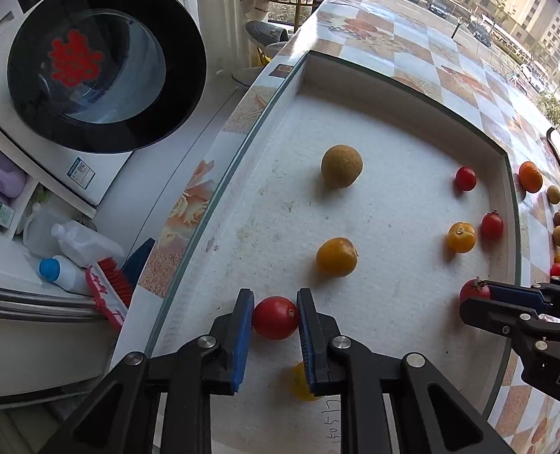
Question: distance from camera to the surface at (265, 248)?
a: 14.0 centimeters b: 27.3 centimeters
Answer: a

Question: distance from camera to the surface at (447, 218)?
a: 26.6 centimeters b: 15.3 centimeters
Answer: b

Question: distance from camera to the surface at (382, 152)?
a: 32.0 centimeters b: 4.7 centimeters c: 16.9 centimeters d: 8.9 centimeters
Answer: c

Question: distance from camera to the surface at (463, 213)?
a: 15.7 centimeters b: 5.7 centimeters c: 9.5 centimeters d: 3.4 centimeters
Answer: a

Question: distance from camera to the surface at (92, 125)?
a: 23.8 centimeters b: 12.7 centimeters c: 44.7 centimeters
Answer: c

